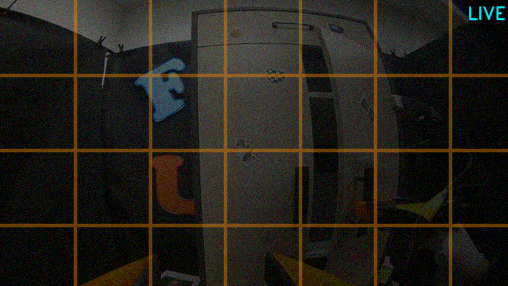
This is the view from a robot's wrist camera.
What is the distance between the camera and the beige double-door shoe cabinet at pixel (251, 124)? 0.456 m
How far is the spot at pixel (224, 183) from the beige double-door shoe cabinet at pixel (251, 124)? 0.157 m
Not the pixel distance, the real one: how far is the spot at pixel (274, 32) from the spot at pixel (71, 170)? 0.923 m
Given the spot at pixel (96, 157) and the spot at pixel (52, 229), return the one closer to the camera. The spot at pixel (52, 229)
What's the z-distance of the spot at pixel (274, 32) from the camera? 0.483 m
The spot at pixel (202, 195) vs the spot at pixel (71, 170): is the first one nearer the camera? Yep
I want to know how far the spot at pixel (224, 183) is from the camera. 0.442 m
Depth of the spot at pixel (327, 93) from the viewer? 0.483 m
